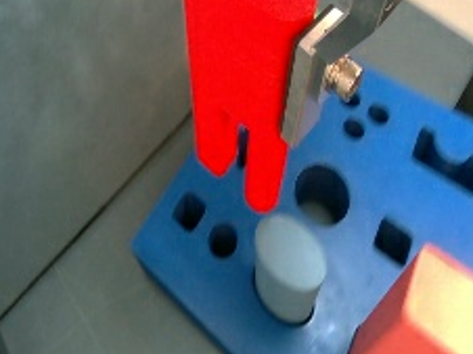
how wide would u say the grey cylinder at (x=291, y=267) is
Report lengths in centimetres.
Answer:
4.0 centimetres
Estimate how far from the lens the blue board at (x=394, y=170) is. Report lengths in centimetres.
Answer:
26.2 centimetres
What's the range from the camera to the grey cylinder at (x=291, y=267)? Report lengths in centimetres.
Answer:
18.3 centimetres
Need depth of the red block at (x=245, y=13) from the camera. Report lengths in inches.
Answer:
4.4 inches
